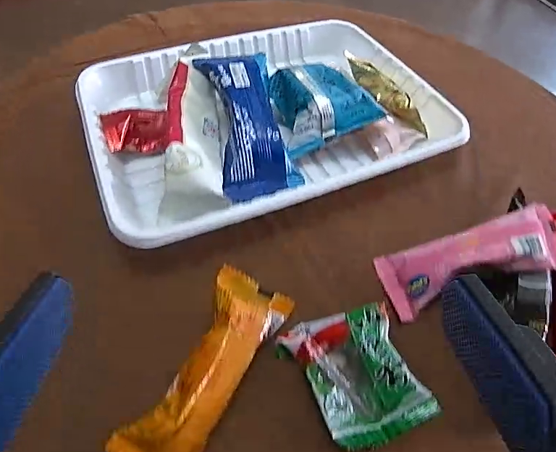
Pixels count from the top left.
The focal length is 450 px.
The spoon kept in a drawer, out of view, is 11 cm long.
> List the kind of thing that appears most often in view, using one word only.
Packets
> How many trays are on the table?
Just one
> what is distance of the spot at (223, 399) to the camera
21.4 cm from the camera.
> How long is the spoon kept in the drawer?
11 cm
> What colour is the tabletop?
The tabletop is brown.
